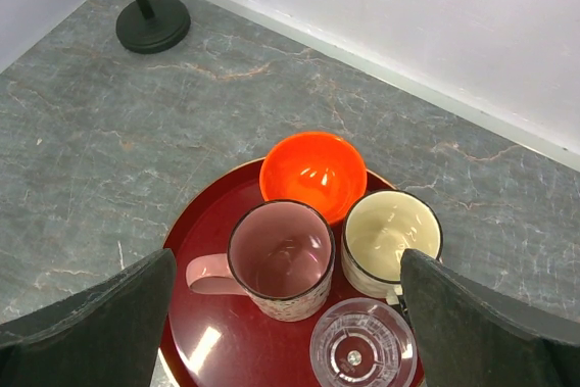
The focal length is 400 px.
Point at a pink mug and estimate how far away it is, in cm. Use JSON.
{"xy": [279, 259], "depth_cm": 42.6}
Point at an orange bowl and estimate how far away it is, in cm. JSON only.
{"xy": [312, 167], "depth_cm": 44.7}
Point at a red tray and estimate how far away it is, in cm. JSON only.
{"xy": [238, 361], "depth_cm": 39.9}
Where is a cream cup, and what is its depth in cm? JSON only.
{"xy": [388, 223], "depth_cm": 40.1}
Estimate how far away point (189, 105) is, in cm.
54.4
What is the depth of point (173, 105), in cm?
54.6
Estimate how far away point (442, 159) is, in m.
0.48
